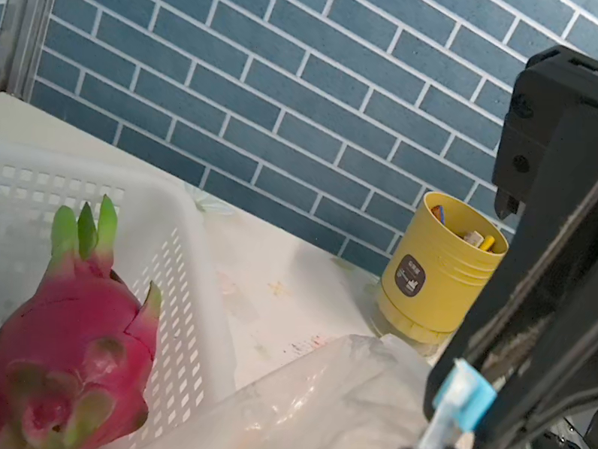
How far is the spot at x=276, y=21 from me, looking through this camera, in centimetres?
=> 63
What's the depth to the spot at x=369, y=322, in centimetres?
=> 61
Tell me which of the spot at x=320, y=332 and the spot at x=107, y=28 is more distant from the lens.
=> spot at x=107, y=28
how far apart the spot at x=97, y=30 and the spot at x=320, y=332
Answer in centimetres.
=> 45
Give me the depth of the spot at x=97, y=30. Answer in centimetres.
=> 69
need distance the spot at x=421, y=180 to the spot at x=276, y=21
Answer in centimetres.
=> 27
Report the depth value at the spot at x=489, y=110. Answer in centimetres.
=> 61
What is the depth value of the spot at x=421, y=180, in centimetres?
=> 68
